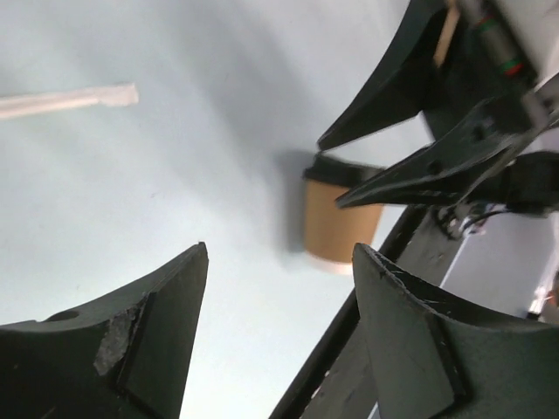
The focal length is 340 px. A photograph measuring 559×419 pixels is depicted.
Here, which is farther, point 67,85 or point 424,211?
point 424,211

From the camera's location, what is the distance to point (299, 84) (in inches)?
13.70

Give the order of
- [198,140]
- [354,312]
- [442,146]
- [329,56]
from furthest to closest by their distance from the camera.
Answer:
[354,312] → [329,56] → [198,140] → [442,146]

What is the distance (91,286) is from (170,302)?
0.189 metres

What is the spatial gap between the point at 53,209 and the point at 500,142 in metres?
0.269

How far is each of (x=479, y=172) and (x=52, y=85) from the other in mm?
272

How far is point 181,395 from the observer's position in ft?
0.371

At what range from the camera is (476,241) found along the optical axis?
60.8 centimetres

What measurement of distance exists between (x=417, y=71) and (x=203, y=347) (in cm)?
28.1

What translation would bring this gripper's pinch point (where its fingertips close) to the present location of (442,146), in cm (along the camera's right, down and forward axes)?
(8.5, -5.2, 2.8)

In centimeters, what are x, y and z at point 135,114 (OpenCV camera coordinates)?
(-11.2, -7.5, 25.9)

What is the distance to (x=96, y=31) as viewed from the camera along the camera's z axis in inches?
9.41

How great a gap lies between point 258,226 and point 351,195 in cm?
12.7

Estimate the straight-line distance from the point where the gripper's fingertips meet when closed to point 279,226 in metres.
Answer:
0.202

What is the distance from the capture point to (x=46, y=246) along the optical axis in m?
0.233

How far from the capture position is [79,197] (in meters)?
0.242

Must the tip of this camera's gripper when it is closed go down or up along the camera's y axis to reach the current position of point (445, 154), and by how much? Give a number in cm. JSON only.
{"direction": "up", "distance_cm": 4.7}

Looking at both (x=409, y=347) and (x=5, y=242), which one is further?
(x=5, y=242)

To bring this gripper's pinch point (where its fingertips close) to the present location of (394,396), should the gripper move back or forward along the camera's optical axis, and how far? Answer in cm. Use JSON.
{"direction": "back", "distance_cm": 5.4}

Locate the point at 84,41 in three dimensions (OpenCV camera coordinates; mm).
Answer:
(-138, -119, 235)

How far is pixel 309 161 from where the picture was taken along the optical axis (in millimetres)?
366

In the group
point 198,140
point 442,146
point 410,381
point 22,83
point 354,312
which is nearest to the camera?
point 410,381

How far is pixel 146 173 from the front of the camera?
0.268 m

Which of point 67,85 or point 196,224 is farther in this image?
point 196,224

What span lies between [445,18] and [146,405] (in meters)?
0.207

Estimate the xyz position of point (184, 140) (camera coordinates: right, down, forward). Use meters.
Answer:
(-0.081, -0.059, 0.284)

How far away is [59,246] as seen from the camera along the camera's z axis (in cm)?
23.8
